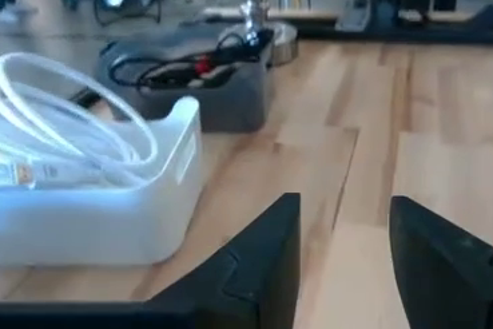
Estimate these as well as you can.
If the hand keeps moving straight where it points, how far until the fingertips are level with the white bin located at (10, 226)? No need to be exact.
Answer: 17 cm
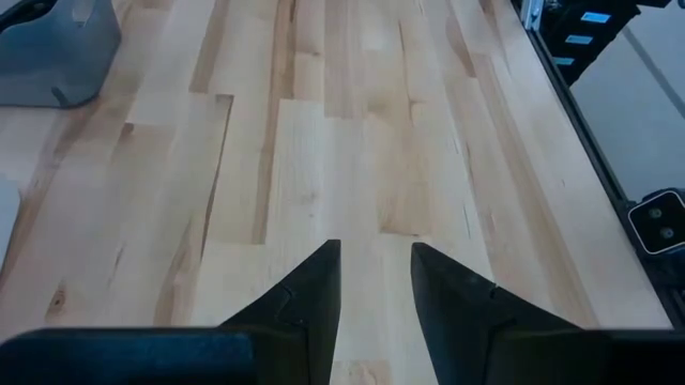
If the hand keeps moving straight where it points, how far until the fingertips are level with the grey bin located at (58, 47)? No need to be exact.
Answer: 19 cm
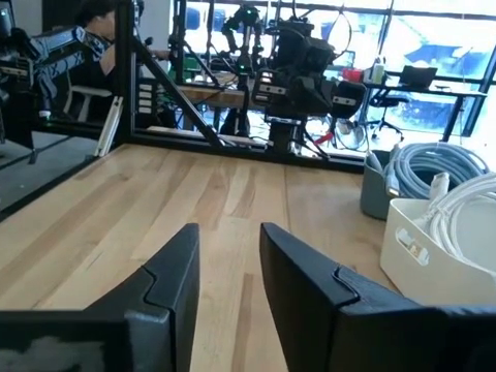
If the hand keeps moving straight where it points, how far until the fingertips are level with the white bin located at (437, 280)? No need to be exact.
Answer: 16 cm
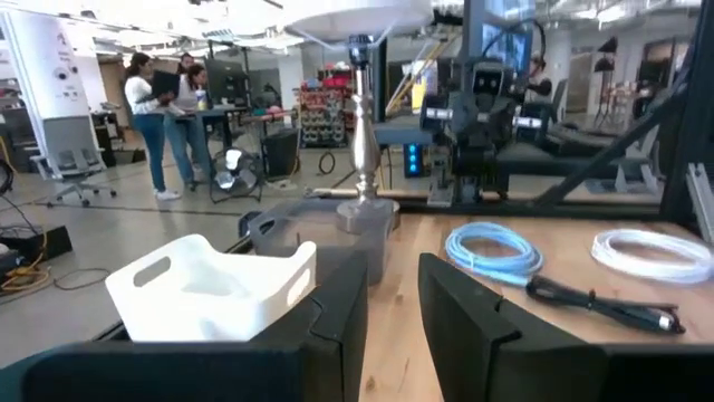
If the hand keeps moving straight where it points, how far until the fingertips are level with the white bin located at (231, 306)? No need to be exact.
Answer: 17 cm
